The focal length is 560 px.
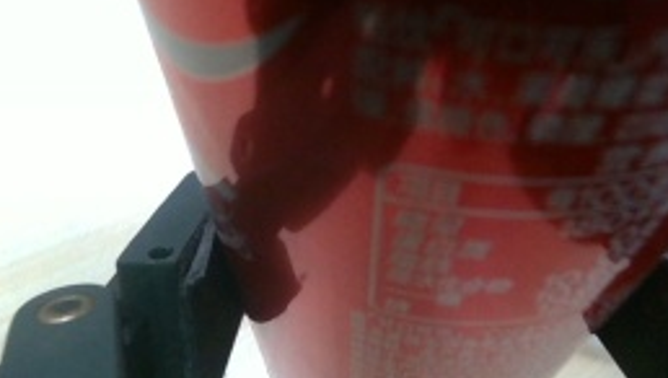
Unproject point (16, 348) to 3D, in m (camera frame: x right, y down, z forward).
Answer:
(-0.034, 0.017, 0.063)

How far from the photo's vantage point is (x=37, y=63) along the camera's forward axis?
31.0 centimetres

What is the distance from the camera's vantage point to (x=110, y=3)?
0.36 m

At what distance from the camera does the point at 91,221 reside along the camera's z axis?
24.5cm

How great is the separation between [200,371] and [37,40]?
1.019ft

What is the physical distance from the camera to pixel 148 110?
297 mm

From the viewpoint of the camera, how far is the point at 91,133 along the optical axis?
28.0 centimetres

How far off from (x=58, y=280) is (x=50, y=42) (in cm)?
16.8

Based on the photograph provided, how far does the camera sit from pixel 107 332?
2.55 inches

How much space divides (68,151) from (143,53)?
0.09m

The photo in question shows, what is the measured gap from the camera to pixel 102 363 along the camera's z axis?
60 mm

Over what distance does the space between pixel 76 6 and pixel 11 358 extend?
347 mm

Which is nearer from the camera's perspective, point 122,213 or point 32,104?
point 122,213

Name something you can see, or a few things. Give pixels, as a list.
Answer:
- can (480, 110)

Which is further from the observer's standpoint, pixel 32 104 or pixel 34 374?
pixel 32 104

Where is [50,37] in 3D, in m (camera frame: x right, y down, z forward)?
(-0.165, -0.089, 0.329)

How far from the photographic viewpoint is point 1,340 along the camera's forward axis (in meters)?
0.20
